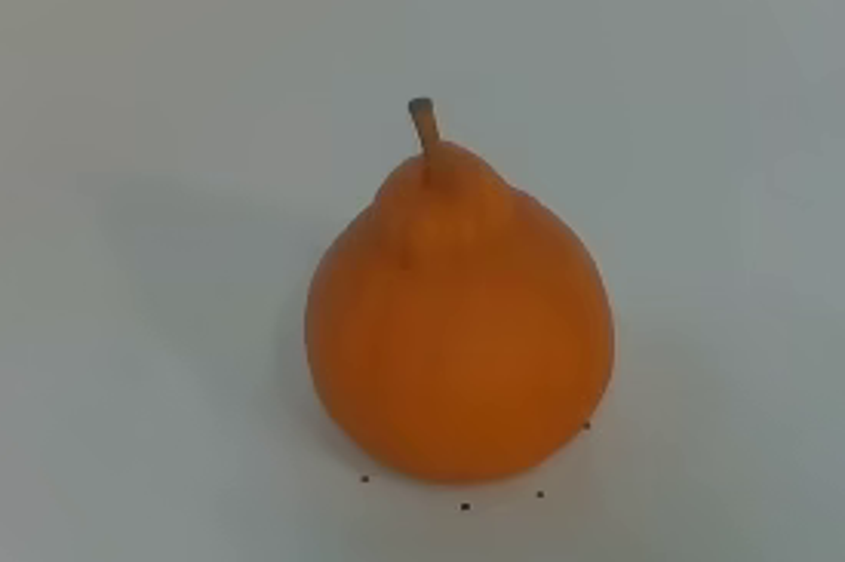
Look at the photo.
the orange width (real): 0.075 metres
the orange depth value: 0.420 metres
